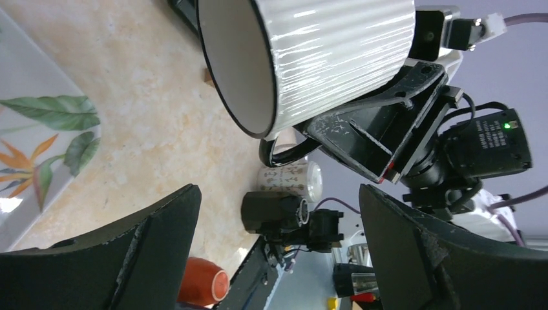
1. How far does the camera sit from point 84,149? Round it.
0.27 meters.
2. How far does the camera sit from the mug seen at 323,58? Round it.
0.12 meters.
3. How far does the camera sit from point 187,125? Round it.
0.42 meters.
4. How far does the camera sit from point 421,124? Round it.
0.22 meters.
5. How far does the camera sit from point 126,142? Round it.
0.32 meters.
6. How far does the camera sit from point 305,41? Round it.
0.11 meters.
